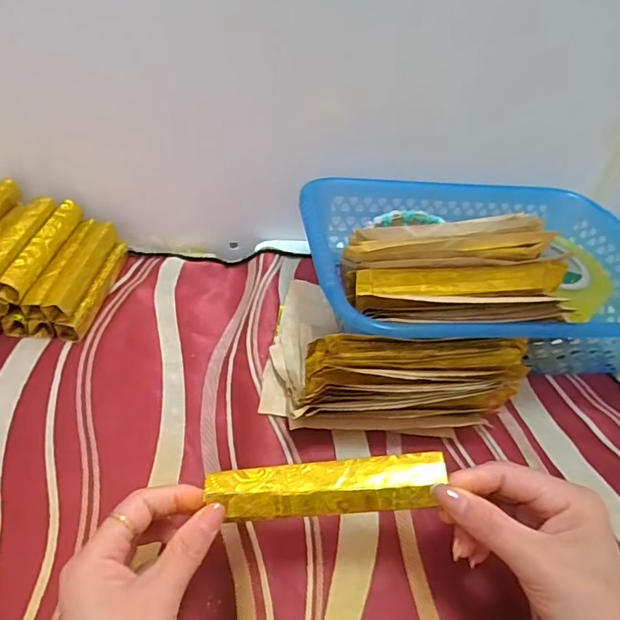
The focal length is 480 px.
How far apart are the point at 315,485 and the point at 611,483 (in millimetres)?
237

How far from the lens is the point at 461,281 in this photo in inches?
14.34

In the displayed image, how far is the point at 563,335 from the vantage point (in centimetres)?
37.0

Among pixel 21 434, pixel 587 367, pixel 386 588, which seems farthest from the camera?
pixel 587 367

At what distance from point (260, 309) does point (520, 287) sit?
23.1 cm

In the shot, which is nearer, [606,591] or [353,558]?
[606,591]

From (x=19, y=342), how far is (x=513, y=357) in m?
0.413

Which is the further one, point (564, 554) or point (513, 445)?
point (513, 445)

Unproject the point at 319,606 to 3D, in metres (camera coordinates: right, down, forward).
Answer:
(0.005, 0.169, 0.275)

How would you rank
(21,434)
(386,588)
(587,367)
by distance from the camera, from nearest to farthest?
(386,588) < (21,434) < (587,367)

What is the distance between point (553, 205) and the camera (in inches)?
21.09

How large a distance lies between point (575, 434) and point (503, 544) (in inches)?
7.31

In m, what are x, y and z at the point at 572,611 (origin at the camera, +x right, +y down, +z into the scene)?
(0.119, 0.137, 0.220)

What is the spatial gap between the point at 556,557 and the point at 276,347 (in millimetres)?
249

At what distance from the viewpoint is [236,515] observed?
253mm

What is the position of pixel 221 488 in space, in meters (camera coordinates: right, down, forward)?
(-0.048, 0.096, 0.258)

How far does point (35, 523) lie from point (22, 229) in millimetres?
274

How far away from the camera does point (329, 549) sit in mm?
299

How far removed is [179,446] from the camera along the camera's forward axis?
0.356m

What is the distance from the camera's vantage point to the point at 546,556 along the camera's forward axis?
0.227 m

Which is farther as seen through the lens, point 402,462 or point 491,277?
point 491,277

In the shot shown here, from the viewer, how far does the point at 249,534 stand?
30.2 cm

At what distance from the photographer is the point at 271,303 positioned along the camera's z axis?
1.541 ft
